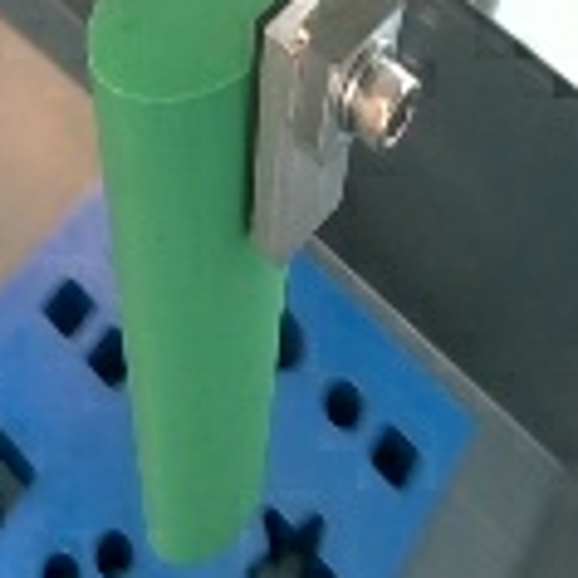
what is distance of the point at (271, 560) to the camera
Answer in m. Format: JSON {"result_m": 0.412}
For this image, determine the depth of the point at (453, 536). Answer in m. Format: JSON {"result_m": 0.454}
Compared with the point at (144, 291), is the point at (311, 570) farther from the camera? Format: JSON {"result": true}
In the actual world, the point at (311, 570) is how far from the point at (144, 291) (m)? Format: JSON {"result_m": 0.271}
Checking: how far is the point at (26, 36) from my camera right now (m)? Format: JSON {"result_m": 0.530}
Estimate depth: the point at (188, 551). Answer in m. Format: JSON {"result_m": 0.222}
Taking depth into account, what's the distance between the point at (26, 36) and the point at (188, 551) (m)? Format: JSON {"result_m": 0.397}
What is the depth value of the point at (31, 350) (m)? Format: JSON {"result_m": 0.389}
